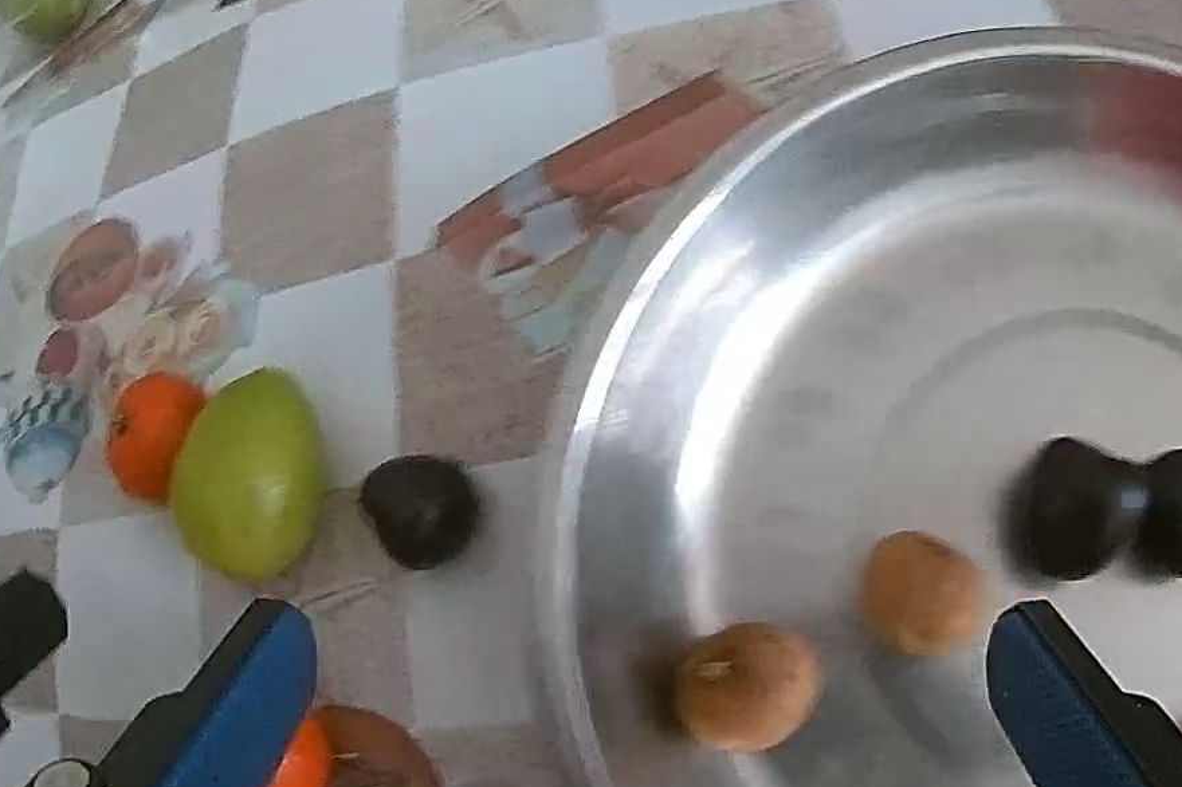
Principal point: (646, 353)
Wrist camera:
Can you work out the 3D position of the green mango relative to the camera? Please use x right, y down, z forward and give the numbers in millimeters.
(-90, 23, 171)

Hey, could you tell me where the dark plum sits relative to the gripper camera? Give me x, y, z in millimeters, with the axes defined as x right, y down, z forward.
(-49, 29, 173)

